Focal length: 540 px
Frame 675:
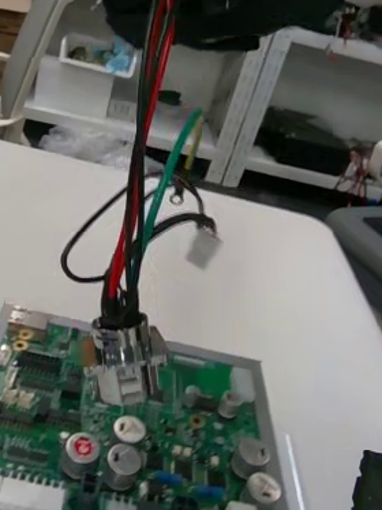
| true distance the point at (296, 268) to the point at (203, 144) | 203.3 centimetres |
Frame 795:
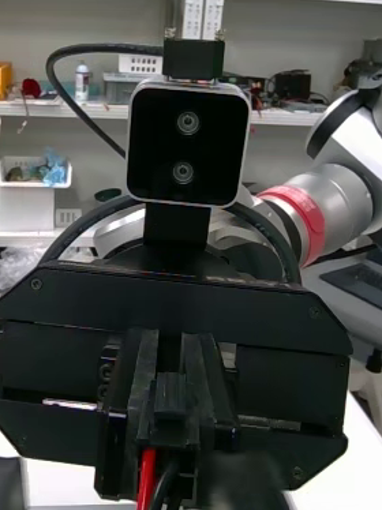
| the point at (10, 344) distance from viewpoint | 17.5 centimetres |
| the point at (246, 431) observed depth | 17.9 centimetres |
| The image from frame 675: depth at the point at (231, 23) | 25.0 centimetres |
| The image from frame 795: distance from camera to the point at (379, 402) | 176.5 centimetres |
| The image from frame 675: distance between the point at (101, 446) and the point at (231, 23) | 23.6 centimetres |
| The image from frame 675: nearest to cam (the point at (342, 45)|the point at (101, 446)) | the point at (101, 446) |
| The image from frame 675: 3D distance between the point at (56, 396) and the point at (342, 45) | 247.7 centimetres |
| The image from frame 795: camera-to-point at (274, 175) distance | 310.9 centimetres |
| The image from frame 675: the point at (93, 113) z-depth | 262.9 centimetres |
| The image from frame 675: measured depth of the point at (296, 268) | 85.0 centimetres |
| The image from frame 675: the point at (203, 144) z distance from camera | 279.0 centimetres |
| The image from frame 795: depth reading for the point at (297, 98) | 295.3 centimetres |
